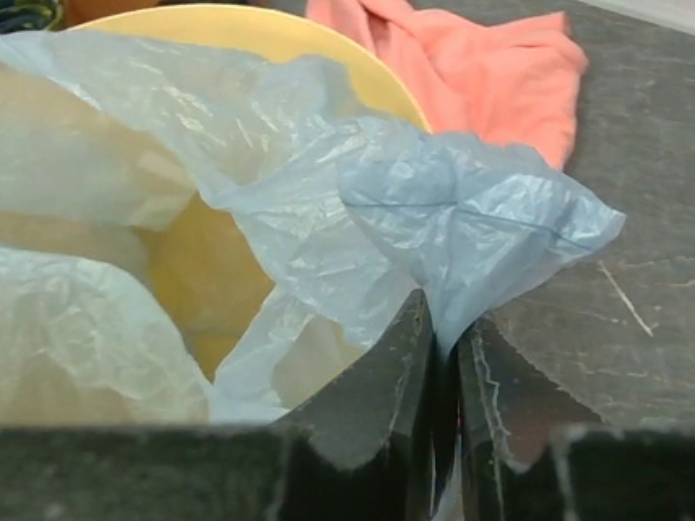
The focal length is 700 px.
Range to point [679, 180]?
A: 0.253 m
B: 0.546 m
B
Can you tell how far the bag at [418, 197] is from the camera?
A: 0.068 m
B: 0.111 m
B
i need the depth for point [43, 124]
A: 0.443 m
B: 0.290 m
B
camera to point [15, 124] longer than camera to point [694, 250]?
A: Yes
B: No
B
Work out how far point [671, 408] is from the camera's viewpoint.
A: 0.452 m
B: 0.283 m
A
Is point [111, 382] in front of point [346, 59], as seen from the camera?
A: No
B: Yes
B
